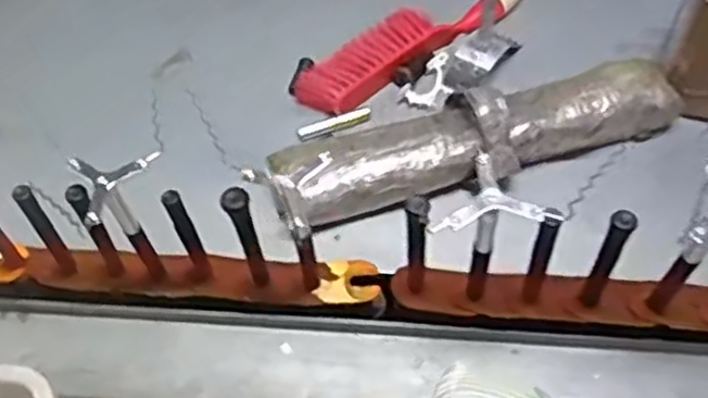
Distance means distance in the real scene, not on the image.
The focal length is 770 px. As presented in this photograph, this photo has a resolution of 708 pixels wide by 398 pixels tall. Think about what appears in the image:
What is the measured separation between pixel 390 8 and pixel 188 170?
0.33m

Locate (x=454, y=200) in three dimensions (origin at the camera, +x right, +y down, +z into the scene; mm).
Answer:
(100, 2, 807)

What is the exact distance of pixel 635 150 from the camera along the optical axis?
0.83m

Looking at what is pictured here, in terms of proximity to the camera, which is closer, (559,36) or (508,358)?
(508,358)

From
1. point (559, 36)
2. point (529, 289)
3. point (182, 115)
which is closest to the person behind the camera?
point (529, 289)

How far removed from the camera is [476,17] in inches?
34.08

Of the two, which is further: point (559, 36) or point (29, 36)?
point (559, 36)

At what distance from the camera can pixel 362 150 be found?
776 millimetres

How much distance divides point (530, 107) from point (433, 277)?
0.20 metres

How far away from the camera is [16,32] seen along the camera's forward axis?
88.7 centimetres

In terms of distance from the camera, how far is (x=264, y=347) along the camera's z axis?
719 mm

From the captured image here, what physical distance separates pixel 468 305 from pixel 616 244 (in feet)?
0.48

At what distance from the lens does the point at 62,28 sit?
916mm

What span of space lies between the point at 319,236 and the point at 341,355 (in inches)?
5.00

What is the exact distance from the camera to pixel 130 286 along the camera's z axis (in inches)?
29.34

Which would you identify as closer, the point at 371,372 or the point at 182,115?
the point at 371,372

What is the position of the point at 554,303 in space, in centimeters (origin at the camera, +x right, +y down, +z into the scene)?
(17.7, 9.5, 71.6)

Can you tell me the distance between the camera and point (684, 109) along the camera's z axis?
31.48 inches

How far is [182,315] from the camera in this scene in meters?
0.74

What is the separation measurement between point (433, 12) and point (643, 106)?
312 mm

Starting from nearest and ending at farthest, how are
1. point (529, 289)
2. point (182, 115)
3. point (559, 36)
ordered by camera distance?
point (529, 289), point (182, 115), point (559, 36)

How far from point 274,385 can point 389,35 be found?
417 mm

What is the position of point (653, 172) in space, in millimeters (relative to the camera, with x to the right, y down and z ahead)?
(308, -27, 849)
